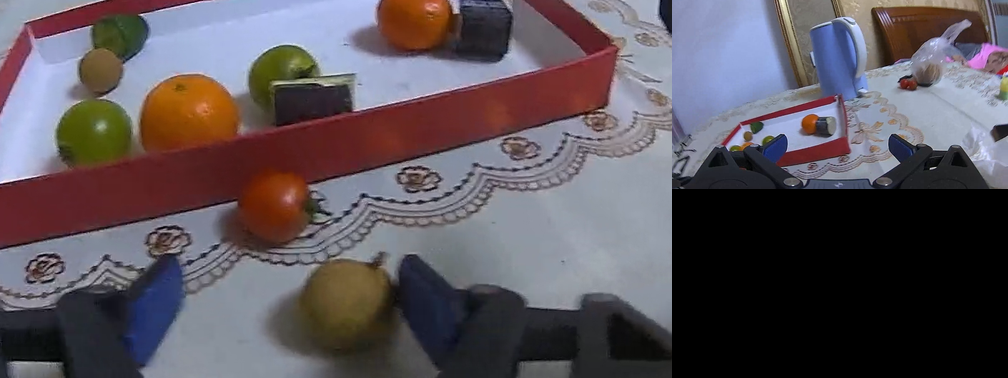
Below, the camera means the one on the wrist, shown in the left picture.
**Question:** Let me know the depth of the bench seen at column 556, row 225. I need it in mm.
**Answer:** 174

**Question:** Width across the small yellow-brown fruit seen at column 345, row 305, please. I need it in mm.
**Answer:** 25

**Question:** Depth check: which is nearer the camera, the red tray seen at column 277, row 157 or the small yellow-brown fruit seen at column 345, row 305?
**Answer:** small yellow-brown fruit

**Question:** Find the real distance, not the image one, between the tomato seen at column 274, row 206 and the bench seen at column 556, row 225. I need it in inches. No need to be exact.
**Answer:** 4

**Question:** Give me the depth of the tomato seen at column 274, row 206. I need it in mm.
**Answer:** 177

